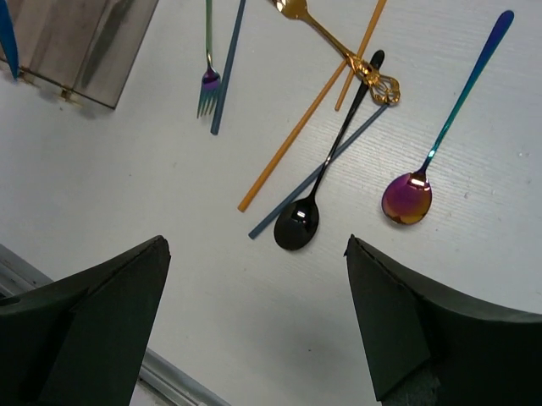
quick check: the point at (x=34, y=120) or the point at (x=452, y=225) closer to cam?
the point at (x=452, y=225)
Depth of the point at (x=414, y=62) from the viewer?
roughly 30.6 centimeters
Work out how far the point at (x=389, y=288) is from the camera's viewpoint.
roughly 9.7 centimeters
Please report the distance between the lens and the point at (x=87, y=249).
roughly 41.3 centimeters
